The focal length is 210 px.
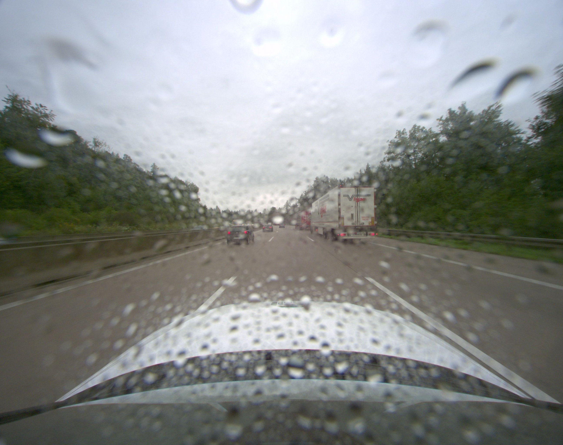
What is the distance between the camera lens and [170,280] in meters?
5.82

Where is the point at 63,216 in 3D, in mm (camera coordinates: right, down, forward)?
(-36952, -807, 35002)

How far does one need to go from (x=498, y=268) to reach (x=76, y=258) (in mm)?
13146

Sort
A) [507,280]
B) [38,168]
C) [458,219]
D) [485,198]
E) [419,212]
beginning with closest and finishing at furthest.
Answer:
[507,280] → [458,219] → [485,198] → [419,212] → [38,168]

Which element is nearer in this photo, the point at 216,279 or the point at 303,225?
the point at 216,279

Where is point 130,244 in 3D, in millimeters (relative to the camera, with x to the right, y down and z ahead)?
(-6686, 1013, 9115)

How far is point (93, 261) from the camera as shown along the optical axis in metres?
7.17

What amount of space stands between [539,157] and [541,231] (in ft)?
86.9

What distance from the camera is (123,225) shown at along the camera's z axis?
38.2 m

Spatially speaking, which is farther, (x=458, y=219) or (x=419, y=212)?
(x=419, y=212)

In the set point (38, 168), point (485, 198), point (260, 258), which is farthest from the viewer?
point (38, 168)

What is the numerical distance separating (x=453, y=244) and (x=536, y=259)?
4.20 metres

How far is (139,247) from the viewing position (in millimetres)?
9579

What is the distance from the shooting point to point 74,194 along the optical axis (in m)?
55.6

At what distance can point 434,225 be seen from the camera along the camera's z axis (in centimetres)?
1789

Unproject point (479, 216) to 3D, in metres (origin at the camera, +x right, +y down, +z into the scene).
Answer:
(13.78, -0.31, 14.97)

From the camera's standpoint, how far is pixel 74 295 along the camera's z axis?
4.71 metres

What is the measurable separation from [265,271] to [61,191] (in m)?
61.6

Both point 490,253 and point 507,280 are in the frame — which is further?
point 490,253

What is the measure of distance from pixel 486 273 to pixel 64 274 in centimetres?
1208

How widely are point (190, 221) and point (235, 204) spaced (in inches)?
2459

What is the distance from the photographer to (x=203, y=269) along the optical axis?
711cm

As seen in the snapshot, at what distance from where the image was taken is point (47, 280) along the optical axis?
5651mm
